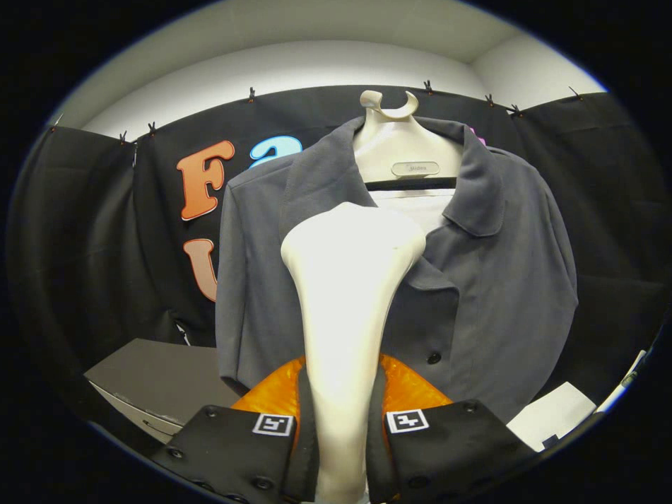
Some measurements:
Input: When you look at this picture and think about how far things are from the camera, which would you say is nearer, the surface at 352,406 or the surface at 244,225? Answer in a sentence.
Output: The surface at 352,406 is closest.
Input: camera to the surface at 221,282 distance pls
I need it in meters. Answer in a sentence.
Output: The depth is 0.200 meters.
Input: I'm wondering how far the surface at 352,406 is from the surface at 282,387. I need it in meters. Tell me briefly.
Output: Roughly 0.033 meters in a straight line.
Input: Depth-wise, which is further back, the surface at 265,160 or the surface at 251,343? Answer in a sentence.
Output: The surface at 265,160 sits farther back.
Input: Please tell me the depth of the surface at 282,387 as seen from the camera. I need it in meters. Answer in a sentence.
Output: The surface at 282,387 sits about 0.086 meters away.
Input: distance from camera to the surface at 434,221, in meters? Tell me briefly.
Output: Depth: 0.202 meters.
